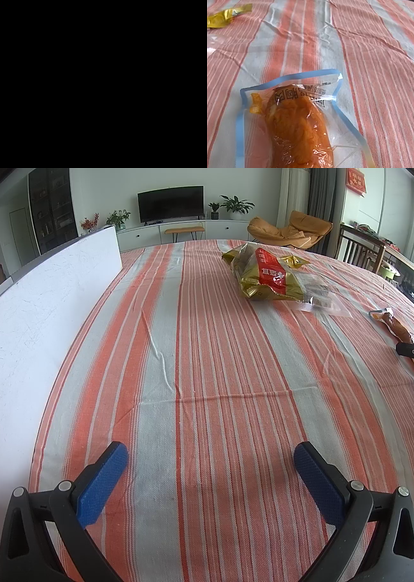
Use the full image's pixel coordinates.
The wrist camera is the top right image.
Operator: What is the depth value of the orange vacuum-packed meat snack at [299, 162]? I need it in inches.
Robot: 3.8 in
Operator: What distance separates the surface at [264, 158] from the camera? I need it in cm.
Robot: 11.5 cm
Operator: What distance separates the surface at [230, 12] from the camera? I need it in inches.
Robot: 10.5 in
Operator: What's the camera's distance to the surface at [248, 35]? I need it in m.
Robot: 0.241 m
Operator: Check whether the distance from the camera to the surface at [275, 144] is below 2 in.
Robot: no
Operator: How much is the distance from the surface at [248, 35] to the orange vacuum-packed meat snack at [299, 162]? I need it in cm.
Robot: 19.8 cm
